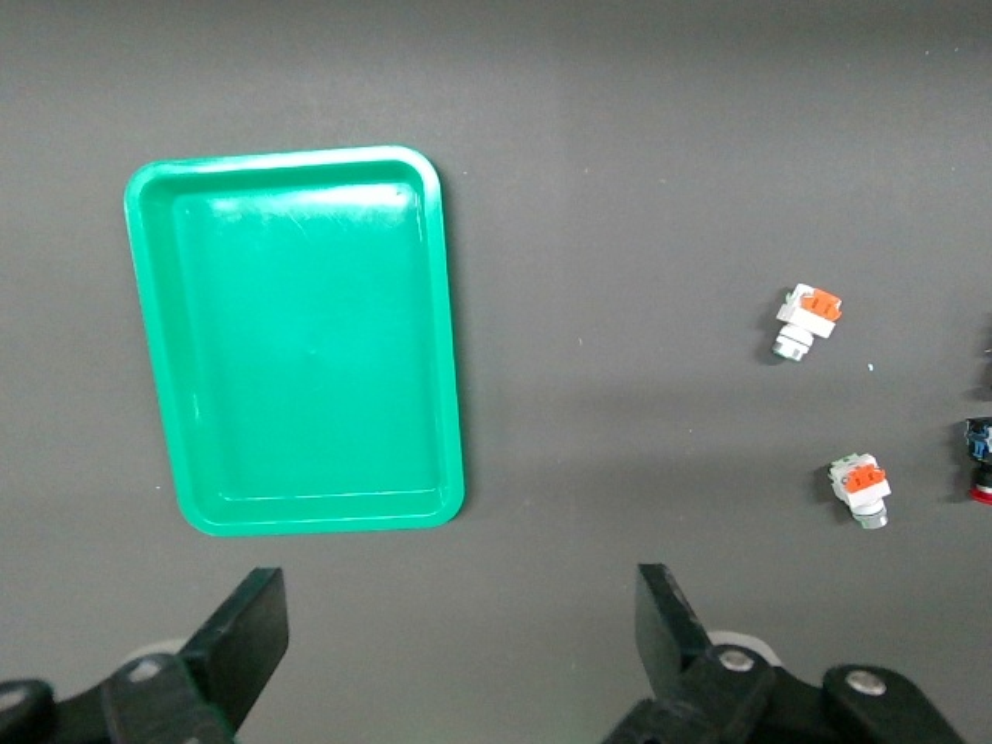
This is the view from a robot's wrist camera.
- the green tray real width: 10.4 inches.
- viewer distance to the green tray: 20.0 inches.
